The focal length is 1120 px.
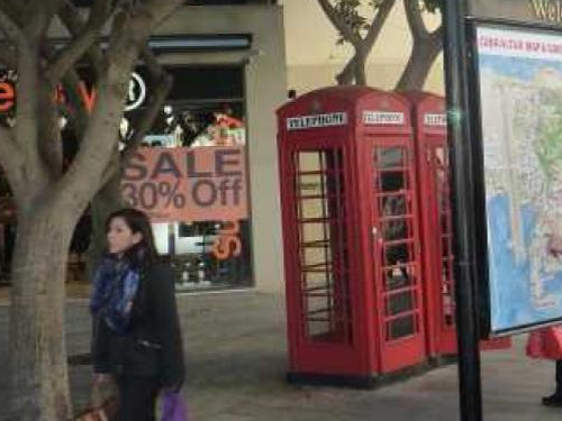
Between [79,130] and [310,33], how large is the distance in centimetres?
950

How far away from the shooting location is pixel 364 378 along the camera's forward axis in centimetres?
924

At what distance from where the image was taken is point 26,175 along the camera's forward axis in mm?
8239

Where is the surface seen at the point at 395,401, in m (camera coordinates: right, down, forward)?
(0.89, 1.50, 8.72)

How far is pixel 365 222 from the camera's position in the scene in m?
9.11

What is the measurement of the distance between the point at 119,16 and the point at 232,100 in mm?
8026

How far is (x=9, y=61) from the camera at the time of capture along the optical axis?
344 inches

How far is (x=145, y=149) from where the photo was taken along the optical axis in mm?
18237

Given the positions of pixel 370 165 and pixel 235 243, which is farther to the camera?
pixel 235 243

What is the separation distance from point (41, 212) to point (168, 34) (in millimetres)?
10287

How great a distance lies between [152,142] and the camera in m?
18.4

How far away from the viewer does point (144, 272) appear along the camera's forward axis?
594 centimetres

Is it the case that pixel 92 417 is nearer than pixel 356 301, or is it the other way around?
pixel 92 417

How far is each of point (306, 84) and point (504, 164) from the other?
52.1ft

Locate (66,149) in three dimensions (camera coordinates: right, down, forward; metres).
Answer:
(-3.27, -0.93, 18.01)

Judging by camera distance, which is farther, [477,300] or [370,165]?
[370,165]

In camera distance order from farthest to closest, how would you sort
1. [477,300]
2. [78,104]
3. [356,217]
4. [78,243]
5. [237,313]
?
[78,243], [237,313], [78,104], [356,217], [477,300]

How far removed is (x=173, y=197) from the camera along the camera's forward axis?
721 inches

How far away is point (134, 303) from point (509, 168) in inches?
91.0

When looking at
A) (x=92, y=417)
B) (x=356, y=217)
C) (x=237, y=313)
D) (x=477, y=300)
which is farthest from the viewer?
(x=237, y=313)

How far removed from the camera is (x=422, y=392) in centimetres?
902

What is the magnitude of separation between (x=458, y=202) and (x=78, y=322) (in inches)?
488

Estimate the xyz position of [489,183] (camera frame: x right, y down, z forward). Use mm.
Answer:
(810, -107, 4301)
